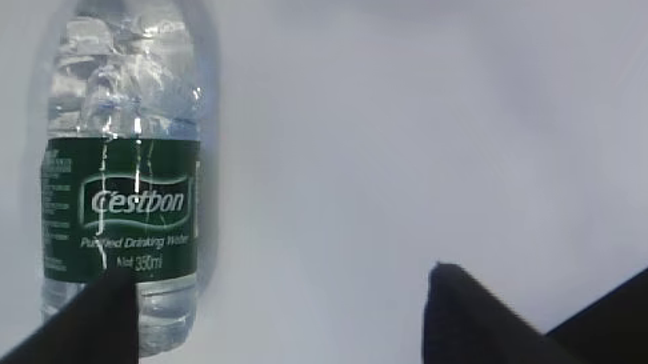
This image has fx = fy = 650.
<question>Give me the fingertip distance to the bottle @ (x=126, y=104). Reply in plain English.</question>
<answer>Looks like 0.146m.</answer>
